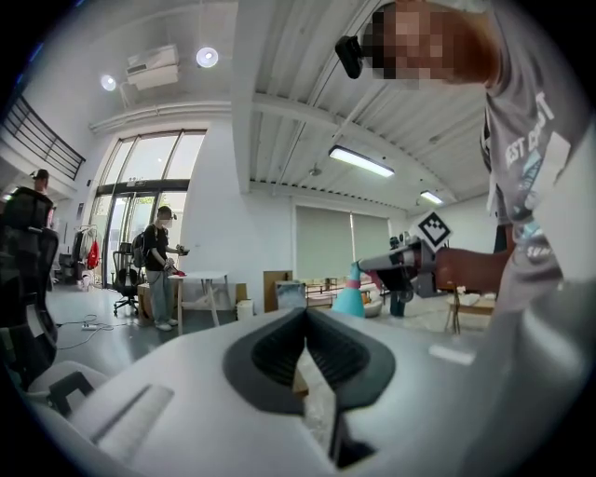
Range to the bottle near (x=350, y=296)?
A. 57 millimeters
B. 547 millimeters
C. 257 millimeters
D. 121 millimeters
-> C. 257 millimeters
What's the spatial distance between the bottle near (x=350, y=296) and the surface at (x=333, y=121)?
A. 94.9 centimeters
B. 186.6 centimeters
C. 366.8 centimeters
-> B. 186.6 centimeters
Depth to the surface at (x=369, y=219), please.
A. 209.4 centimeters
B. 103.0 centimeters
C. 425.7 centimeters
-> C. 425.7 centimeters
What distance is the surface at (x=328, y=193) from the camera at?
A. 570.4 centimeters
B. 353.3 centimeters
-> B. 353.3 centimeters
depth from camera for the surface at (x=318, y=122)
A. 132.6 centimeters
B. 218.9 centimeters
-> A. 132.6 centimeters
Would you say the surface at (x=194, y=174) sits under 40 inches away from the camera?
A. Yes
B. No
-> B. No
